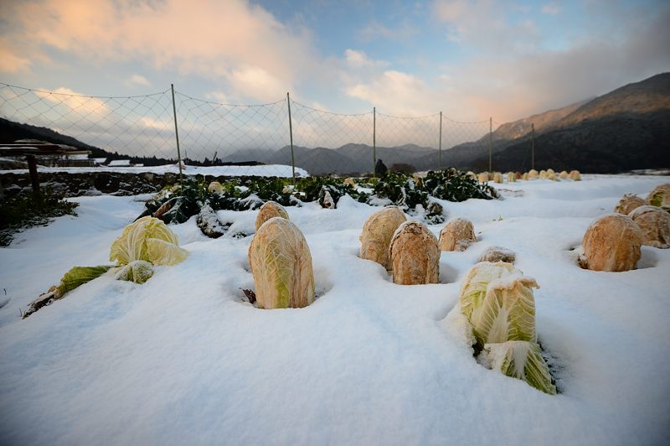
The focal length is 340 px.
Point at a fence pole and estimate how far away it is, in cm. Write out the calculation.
Location: (177, 134)
Edge pixels: (172, 84), (181, 181)
Span in pixels = √((181 − 172)² + (181 − 84)²) = 97 px
True span ≈ 125.2 cm
Depth = focal length × true span ÷ span in pixels = 340 × 125.2 ÷ 97 = 438.8 cm
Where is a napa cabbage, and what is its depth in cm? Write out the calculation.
Location: (281, 266)
Edge pixels: (273, 217), (288, 307)
Span in pixels = √((288 − 273)² + (307 − 217)²) = 91 px
True span ≈ 26.4 cm
Depth = focal length × true span ÷ span in pixels = 340 × 26.4 ÷ 91 = 98.6 cm
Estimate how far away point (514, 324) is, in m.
0.79
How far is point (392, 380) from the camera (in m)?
0.72
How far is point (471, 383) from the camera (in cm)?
72.2
